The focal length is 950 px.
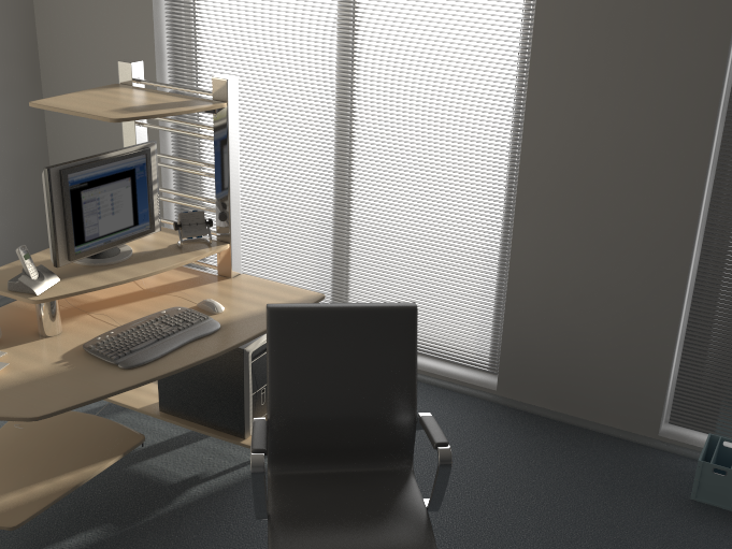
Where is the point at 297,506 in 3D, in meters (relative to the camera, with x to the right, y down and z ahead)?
(-0.21, 0.71, 2.93)

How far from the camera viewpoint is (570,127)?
4.02 meters

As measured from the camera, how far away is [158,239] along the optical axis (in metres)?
4.01

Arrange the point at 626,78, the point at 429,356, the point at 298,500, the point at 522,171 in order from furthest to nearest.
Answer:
the point at 429,356, the point at 522,171, the point at 626,78, the point at 298,500

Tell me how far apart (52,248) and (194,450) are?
1.12 meters

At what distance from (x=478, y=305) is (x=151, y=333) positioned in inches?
67.4

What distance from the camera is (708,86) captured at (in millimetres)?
3685

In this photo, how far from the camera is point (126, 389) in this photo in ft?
10.4

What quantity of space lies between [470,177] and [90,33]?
220 cm

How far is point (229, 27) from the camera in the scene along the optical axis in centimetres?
491

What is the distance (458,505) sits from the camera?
3.83 m

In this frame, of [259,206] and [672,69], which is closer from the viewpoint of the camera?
[672,69]

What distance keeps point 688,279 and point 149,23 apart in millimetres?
2925

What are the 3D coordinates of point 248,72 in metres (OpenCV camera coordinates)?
(-0.58, -1.00, 4.81)

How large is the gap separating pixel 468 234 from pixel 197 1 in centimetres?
186

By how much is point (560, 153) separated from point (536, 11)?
60 centimetres

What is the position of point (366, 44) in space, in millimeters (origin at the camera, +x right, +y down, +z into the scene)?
(2, -1061, 4434)

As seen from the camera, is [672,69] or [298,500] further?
[672,69]

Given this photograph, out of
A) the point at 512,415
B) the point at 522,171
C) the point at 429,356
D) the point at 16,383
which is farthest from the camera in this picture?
the point at 429,356

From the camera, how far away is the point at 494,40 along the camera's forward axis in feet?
13.5

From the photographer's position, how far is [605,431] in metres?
4.36

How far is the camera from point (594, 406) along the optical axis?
4380 millimetres

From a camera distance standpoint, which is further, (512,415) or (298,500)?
(512,415)
